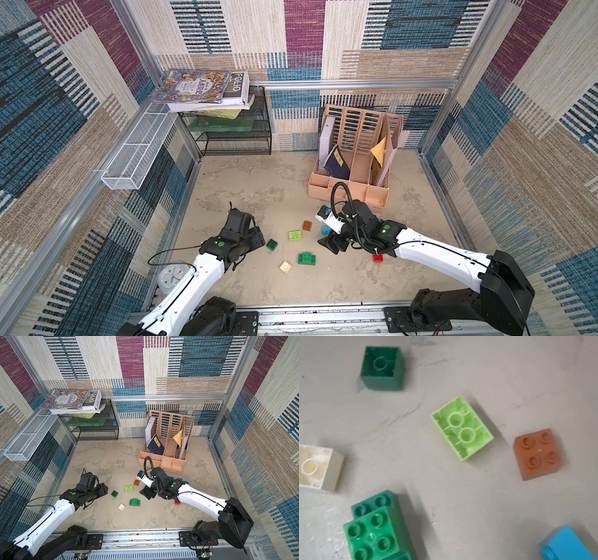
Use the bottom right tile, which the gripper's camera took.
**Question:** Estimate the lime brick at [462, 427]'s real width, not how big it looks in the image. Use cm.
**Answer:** 4.6cm.

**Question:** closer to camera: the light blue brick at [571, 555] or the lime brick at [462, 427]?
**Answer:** The light blue brick.

